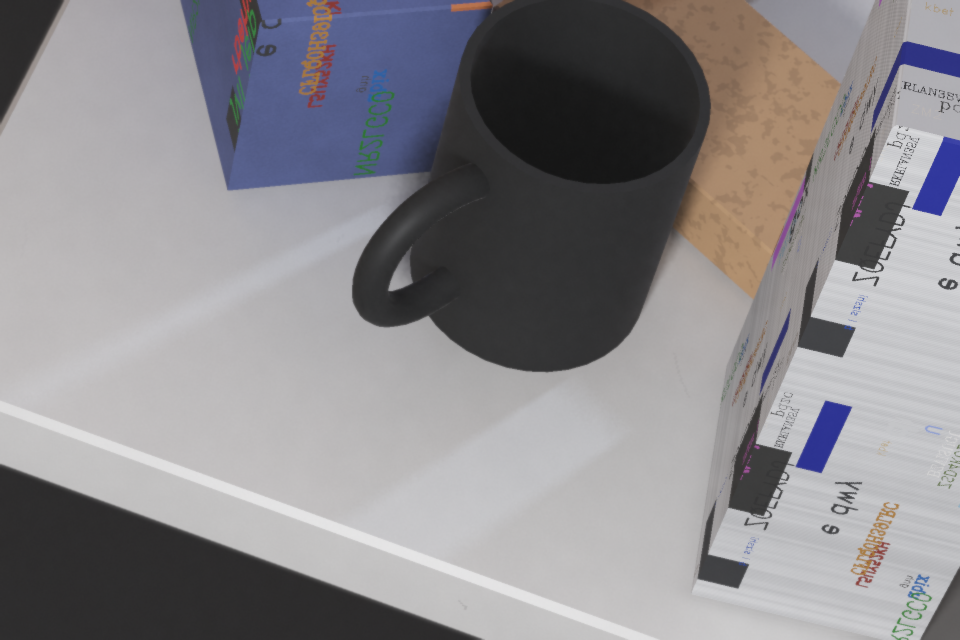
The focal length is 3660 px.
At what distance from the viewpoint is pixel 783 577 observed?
97.4 cm

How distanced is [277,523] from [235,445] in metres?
0.024

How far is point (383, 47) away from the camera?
1.000 metres

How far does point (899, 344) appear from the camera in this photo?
0.884m

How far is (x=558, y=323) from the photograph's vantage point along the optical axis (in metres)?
1.004

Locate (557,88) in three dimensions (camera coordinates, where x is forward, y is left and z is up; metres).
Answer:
(1.023, -0.022, 0.065)

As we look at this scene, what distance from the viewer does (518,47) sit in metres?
1.002

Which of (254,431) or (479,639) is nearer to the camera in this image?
(254,431)

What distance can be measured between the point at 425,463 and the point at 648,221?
0.092 meters

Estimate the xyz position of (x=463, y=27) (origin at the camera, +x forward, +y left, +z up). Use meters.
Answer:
(1.001, 0.005, 0.080)

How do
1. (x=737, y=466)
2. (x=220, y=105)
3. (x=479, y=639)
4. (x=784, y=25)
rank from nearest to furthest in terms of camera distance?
1. (x=737, y=466)
2. (x=220, y=105)
3. (x=784, y=25)
4. (x=479, y=639)

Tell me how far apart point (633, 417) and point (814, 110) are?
0.112 m

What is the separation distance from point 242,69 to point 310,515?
0.124 m

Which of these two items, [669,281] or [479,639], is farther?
[479,639]

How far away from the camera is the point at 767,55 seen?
42.17 inches

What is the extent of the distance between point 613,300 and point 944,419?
0.129m

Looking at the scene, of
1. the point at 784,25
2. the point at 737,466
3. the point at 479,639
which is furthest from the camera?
the point at 479,639

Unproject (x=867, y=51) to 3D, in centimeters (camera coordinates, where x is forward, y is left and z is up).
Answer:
(89.3, -9.5, 6.5)

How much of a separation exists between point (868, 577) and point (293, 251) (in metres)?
0.189

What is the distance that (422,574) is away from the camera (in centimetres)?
98.7

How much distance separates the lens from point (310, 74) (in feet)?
3.289

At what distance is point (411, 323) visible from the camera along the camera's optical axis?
1.025 meters
